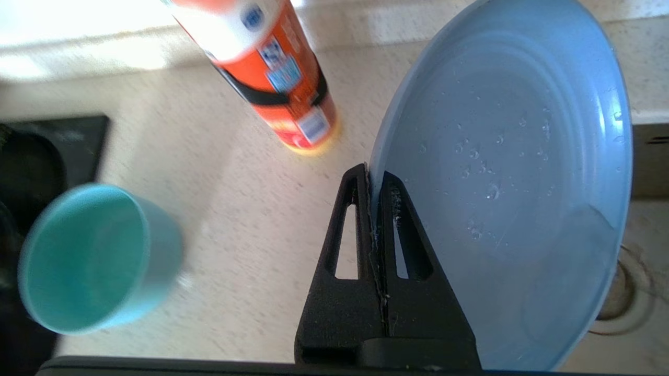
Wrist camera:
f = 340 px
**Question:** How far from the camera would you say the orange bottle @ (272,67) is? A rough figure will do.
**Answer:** About 19 centimeters

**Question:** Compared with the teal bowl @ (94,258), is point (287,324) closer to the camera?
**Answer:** Yes

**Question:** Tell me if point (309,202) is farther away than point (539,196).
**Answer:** Yes

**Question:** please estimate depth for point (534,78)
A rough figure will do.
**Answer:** About 19 centimeters

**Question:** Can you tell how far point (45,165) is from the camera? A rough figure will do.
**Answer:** About 36 centimeters

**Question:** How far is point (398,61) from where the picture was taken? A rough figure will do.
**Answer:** About 32 centimeters

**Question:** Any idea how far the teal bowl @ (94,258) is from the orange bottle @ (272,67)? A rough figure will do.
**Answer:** About 26 centimeters

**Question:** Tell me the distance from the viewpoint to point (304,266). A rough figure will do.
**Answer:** About 28 centimeters

